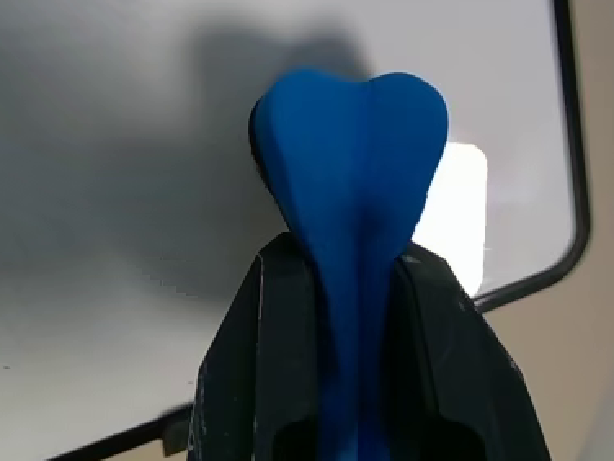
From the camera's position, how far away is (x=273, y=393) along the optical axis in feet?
0.263

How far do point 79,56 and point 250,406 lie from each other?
0.246 feet

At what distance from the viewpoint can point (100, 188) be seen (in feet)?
0.415

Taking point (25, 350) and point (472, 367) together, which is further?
point (25, 350)

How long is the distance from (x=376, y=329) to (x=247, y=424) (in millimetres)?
36

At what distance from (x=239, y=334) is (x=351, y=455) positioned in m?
0.032

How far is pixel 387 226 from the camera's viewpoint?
0.109 metres

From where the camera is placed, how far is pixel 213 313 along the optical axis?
5.60 inches

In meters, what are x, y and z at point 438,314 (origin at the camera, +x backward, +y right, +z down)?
(-0.095, 0.019, 0.012)

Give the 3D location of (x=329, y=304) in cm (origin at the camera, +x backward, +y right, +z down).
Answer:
(-10.6, 0.4, 1.2)

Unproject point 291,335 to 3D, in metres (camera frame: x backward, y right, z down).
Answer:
(-0.089, -0.002, 0.014)

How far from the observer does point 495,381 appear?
0.086 meters

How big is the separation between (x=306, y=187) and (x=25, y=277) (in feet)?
0.205

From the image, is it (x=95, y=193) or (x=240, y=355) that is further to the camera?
(x=95, y=193)

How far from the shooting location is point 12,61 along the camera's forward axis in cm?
11.5

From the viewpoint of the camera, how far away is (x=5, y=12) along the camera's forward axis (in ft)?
0.368

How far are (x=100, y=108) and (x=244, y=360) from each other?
0.062m

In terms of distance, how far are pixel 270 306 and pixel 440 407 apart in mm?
28

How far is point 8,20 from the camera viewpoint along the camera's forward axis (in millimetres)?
113

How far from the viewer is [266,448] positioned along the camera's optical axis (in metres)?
0.074
